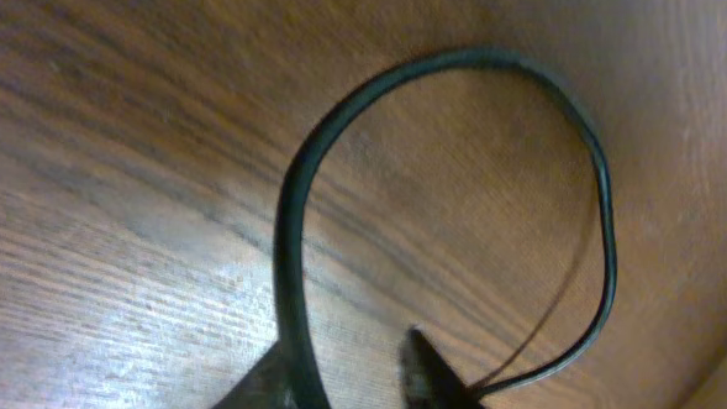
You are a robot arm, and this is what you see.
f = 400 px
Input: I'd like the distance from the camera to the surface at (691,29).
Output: It's about 19.0 centimetres away.
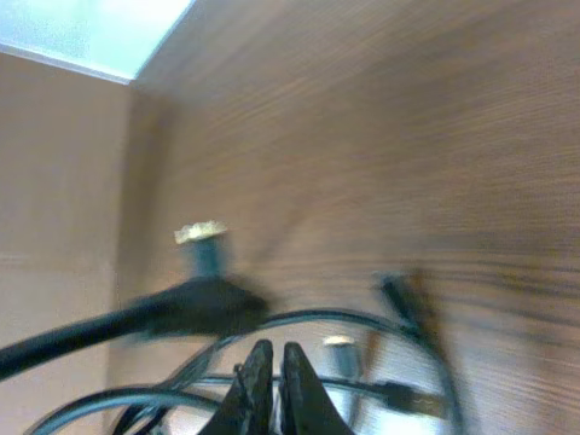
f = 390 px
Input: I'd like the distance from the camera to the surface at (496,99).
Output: It's about 20.2 centimetres away.
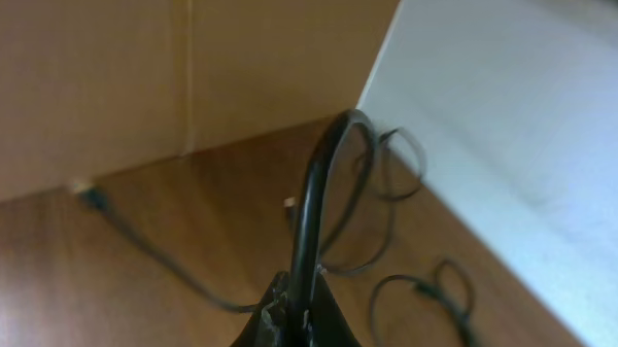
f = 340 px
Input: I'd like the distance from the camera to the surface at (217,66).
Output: It's about 50.4 centimetres away.
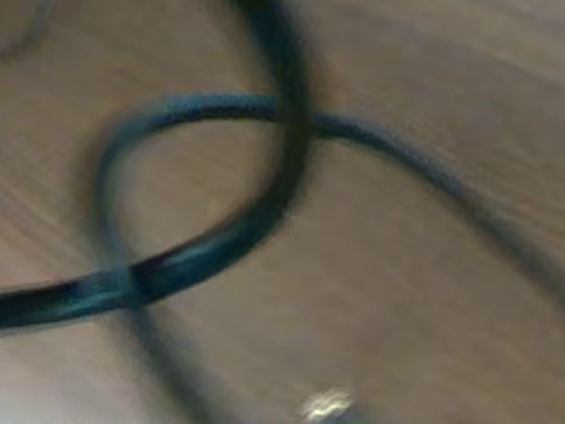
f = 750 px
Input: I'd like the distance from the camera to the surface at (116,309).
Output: It's about 47.0 centimetres away.
